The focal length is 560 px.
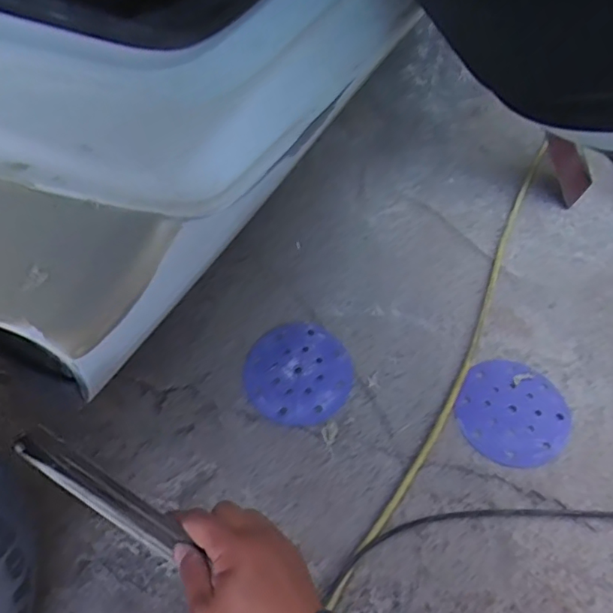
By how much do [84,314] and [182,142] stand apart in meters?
0.21

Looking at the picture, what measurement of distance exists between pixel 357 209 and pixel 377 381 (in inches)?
12.43

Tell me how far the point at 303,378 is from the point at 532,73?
460 millimetres

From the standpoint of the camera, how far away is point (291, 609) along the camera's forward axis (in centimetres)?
37.9

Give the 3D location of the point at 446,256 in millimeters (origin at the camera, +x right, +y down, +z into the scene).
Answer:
(218, -78, 865)

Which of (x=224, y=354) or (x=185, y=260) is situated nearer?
(x=185, y=260)

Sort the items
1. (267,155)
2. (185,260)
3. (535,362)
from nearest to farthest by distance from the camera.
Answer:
(185,260)
(267,155)
(535,362)

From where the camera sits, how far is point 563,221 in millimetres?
897

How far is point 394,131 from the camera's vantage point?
40.19 inches

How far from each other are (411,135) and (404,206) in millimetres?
186

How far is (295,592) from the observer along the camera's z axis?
0.39m

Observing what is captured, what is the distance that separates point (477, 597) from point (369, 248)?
1.614ft

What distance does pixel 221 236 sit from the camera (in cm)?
54.0

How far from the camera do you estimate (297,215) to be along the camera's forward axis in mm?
880

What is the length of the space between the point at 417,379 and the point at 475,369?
0.263ft

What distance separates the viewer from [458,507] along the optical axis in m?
0.66

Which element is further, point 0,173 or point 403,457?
point 403,457

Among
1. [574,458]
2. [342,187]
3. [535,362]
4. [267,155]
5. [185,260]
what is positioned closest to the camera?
[185,260]

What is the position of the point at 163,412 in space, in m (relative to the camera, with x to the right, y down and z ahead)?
(-0.187, 0.139, 0.725)

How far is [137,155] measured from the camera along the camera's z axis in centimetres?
44.2

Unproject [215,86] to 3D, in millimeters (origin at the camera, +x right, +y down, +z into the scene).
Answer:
(-94, -226, 571)

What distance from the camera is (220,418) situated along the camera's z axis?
0.72 meters
